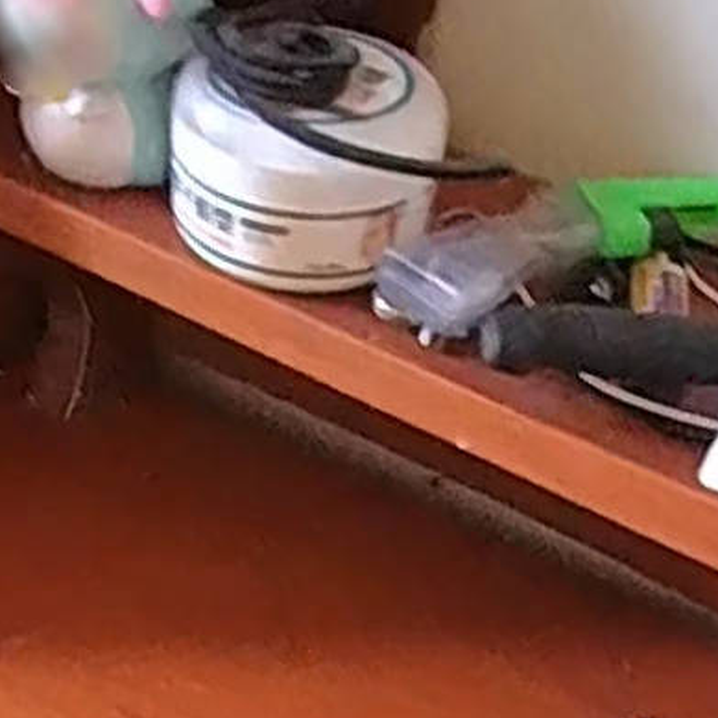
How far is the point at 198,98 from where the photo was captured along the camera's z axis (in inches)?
16.36

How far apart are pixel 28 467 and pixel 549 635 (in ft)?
0.88

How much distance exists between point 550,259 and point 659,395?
0.06m

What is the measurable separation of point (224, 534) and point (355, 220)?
283 mm

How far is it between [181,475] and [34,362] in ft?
0.31

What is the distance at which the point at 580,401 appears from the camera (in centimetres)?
40.4

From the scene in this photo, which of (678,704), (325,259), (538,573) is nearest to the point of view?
(325,259)

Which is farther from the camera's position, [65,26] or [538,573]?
[538,573]

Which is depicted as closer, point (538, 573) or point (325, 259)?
point (325, 259)

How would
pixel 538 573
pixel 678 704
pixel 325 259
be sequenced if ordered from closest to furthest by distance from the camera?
pixel 325 259, pixel 678 704, pixel 538 573

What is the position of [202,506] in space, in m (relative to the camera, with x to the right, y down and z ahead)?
(-0.082, 0.077, 0.649)

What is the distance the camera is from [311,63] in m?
0.41

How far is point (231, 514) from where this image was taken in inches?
25.60

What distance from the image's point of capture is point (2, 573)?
609mm

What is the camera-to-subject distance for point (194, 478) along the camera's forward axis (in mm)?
649

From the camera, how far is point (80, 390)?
629 millimetres

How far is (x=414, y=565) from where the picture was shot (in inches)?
25.06

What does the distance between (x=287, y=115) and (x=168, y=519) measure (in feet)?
0.98

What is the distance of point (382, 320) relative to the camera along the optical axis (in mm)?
423

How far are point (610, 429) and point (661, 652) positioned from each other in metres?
0.22

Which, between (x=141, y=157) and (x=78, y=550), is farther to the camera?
(x=78, y=550)

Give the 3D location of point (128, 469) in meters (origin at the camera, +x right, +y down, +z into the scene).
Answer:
(-0.119, 0.057, 0.640)

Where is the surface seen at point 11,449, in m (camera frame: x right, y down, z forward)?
(-0.172, 0.045, 0.616)
